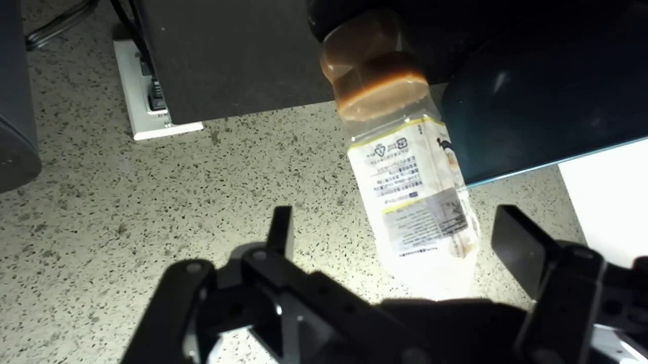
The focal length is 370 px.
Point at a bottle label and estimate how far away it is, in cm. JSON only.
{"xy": [401, 161], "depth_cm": 22.1}
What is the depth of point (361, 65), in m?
0.236
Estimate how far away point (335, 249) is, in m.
0.427
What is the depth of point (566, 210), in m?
0.545
